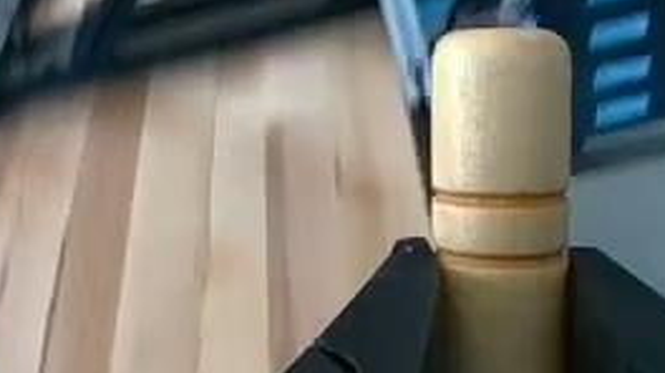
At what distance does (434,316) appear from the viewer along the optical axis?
89 millimetres

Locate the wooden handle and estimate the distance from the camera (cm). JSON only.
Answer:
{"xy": [502, 286], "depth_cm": 9.6}

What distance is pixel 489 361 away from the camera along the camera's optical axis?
0.098 meters

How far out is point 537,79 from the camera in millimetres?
96

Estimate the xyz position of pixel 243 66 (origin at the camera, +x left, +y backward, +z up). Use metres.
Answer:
(0.063, -0.601, 0.087)

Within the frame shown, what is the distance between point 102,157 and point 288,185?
0.149 meters

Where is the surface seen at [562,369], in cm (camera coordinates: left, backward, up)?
(-2.9, -10.0, -2.3)

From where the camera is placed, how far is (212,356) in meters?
0.444

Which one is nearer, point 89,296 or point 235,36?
point 89,296

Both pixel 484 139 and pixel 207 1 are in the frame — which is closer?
pixel 484 139

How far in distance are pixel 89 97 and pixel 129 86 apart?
0.107 feet

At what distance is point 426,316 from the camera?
0.085 m

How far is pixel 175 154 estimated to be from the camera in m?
0.558

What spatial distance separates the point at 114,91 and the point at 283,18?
138 millimetres

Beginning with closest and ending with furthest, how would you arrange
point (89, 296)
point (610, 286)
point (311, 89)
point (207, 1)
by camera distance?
1. point (610, 286)
2. point (89, 296)
3. point (311, 89)
4. point (207, 1)

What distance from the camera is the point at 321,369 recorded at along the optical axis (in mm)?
73

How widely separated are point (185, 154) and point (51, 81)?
147mm

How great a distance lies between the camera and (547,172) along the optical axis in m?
0.097
